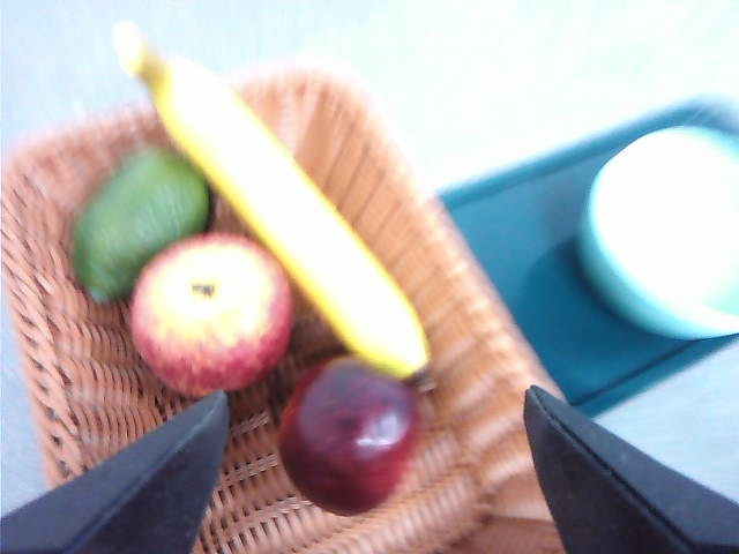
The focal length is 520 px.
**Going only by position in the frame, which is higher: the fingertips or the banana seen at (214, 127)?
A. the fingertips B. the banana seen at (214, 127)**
B.

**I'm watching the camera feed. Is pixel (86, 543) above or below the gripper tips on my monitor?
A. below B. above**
A.

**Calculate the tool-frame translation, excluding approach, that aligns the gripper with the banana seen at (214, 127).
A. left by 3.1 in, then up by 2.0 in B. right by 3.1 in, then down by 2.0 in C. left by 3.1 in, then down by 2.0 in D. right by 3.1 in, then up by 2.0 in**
A.

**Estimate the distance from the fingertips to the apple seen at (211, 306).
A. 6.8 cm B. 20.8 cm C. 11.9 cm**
C.

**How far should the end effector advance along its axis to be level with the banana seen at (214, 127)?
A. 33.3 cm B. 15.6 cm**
B.

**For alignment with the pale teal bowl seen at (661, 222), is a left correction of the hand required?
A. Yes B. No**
B.

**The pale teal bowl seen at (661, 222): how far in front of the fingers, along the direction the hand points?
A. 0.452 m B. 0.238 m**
B.

